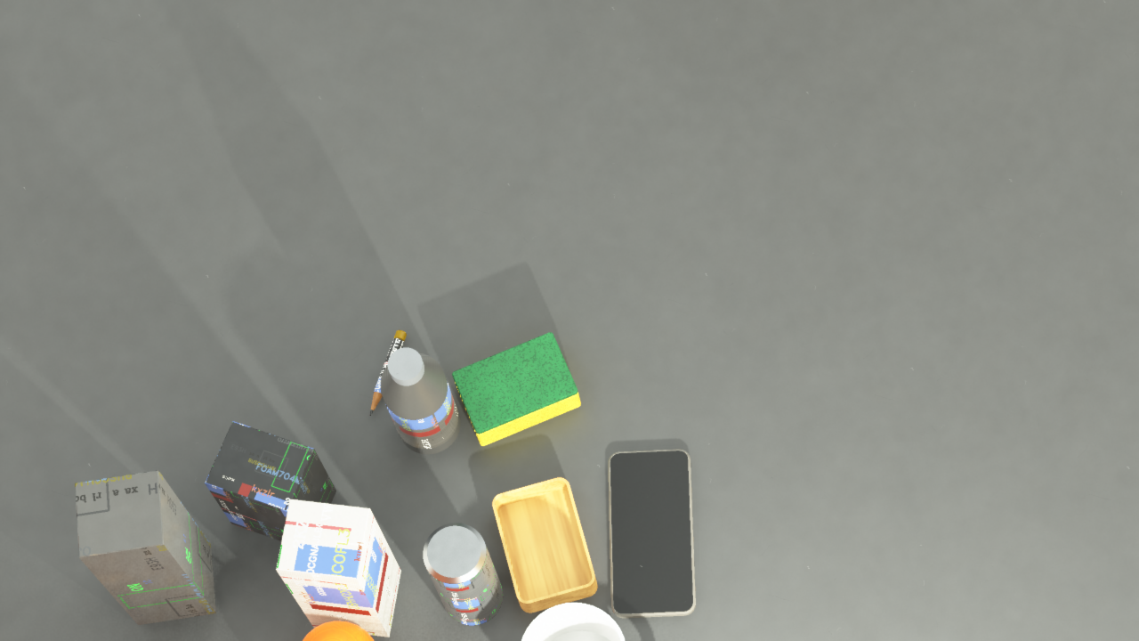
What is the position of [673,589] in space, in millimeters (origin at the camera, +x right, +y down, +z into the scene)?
(90, 234, 2251)

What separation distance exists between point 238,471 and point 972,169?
728 mm

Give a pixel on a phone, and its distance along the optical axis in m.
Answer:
(651, 533), 2.272 m

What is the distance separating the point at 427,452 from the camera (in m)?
2.32

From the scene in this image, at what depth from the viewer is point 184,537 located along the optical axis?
2.20 metres

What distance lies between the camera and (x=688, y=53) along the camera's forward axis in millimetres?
2460

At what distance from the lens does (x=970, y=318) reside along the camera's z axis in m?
2.33

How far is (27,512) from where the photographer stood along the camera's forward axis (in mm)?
2340

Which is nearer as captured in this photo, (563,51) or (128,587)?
(128,587)

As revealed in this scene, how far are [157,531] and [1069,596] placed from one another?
30.59 inches

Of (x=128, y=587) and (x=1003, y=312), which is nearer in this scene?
(x=128, y=587)

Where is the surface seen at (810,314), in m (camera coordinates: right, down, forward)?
(0.218, -0.005, 2.347)

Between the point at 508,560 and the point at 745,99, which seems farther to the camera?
the point at 745,99

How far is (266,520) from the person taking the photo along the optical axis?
2255mm

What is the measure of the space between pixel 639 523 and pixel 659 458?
0.06 metres

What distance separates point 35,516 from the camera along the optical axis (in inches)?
92.05

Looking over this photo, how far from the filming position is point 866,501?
7.463 feet

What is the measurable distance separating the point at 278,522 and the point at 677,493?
35.0 cm
